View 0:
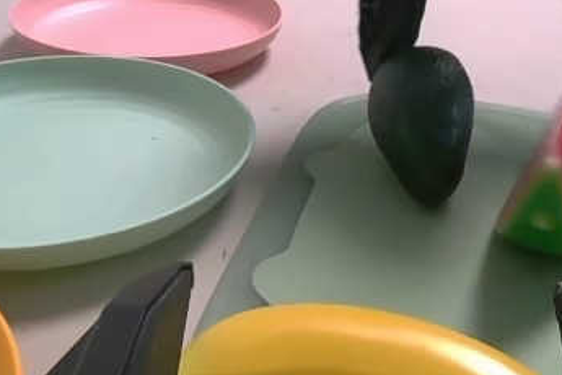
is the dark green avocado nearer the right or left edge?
right
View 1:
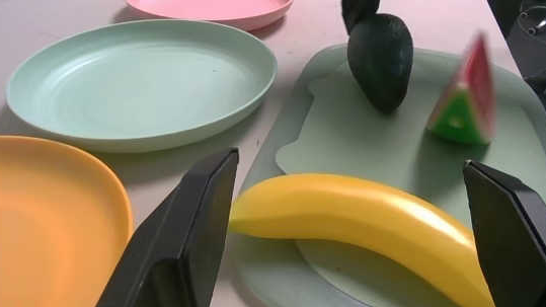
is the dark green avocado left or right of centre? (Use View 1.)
right
